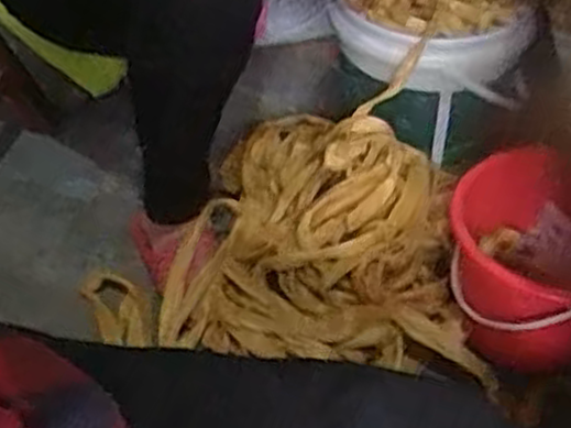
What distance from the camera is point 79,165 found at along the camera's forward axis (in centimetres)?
128.8

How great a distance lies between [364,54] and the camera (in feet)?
3.588

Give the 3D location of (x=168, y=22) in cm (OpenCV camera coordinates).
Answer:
(-13.0, -21.3, 94.4)

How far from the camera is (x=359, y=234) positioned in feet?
3.296

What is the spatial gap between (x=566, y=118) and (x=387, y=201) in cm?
27.6

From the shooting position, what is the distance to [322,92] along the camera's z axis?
4.586 ft

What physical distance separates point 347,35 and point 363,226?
0.858ft

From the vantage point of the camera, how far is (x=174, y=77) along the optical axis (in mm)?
997

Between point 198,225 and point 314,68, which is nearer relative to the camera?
point 198,225

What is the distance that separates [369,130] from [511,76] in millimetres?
218

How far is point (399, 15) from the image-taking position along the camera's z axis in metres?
1.055

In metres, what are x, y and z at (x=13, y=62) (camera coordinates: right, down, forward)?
(-0.411, -0.229, 1.276)

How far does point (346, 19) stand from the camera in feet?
3.540

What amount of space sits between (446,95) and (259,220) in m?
0.296

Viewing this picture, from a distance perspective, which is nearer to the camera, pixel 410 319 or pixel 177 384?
pixel 177 384

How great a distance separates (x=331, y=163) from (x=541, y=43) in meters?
0.311

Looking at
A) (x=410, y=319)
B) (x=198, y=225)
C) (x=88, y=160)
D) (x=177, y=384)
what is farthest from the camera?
(x=88, y=160)

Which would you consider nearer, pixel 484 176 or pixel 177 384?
pixel 177 384

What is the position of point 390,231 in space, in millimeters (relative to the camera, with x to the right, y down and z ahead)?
(126, 21, 1009)

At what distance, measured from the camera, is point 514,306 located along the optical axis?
0.869 m

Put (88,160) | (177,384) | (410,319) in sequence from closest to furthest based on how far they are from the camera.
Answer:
(177,384) → (410,319) → (88,160)

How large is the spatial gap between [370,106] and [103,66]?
1.115 feet

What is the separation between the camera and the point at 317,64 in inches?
57.16
